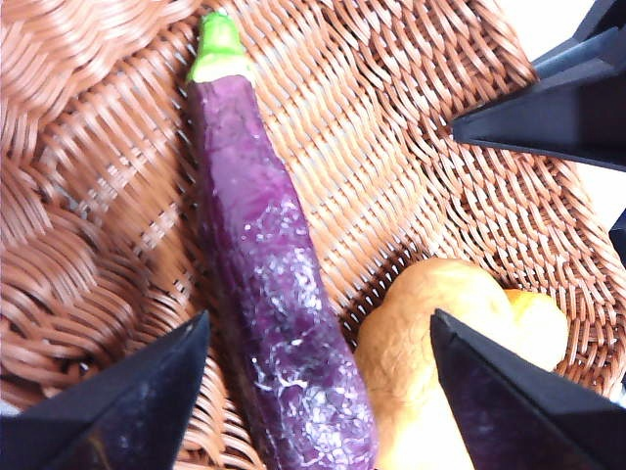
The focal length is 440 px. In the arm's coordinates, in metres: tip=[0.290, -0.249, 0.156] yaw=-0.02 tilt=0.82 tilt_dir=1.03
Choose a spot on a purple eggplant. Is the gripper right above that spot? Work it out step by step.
Purple eggplant: at (264, 284)
Spot straight below the gripper: (320, 325)
Error right in the picture ~ -0.023 m
Error up in the picture ~ 0.008 m
Picture right, in the arm's axes = (cos(yaw), sin(yaw)) = (cos(-0.02), sin(-0.02)) = (1.000, -0.020)
Picture up, in the arm's axes = (-sin(yaw), cos(yaw)) = (0.020, 1.000)
Move = error right * picture right + error up * picture up = -0.023 * (1.000, -0.020) + 0.008 * (0.020, 1.000) = (-0.023, 0.008) m
New position = tip + move = (0.290, -0.249) + (-0.023, 0.008) = (0.267, -0.241) m
Length of the move = sqrt((-0.023)**2 + 0.008**2) = 0.024 m
Lined up (within 0.02 m)? 0.024 >= 0.02, so no
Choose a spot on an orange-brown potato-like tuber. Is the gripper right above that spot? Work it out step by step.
Orange-brown potato-like tuber: at (401, 341)
Spot straight below the gripper: (320, 325)
Error right in the picture ~ 0.030 m
Error up in the picture ~ -0.003 m
Picture right, in the arm's axes = (cos(yaw), sin(yaw)) = (cos(-0.02), sin(-0.02)) = (1.000, -0.020)
Picture up, in the arm's axes = (-sin(yaw), cos(yaw)) = (0.020, 1.000)
Move = error right * picture right + error up * picture up = 0.030 * (1.000, -0.020) + (-0.003) * (0.020, 1.000) = (0.030, -0.004) m
New position = tip + move = (0.290, -0.249) + (0.030, -0.004) = (0.320, -0.253) m
Length of the move = sqrt(0.030**2 + (-0.004)**2) = 0.030 m
Lined up (within 0.02 m)? 0.030 >= 0.02, so no
